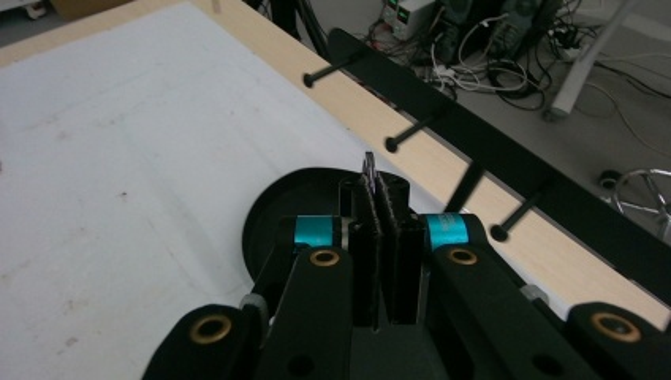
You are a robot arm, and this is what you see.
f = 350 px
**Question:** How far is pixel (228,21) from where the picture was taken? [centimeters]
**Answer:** About 56.0 centimeters

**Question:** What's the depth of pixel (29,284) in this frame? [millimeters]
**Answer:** About 309 millimeters

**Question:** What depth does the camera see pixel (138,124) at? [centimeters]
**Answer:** About 41.9 centimeters

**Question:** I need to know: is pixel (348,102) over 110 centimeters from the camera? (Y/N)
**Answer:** N

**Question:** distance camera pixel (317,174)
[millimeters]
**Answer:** About 361 millimeters

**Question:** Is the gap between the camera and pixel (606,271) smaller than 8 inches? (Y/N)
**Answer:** N

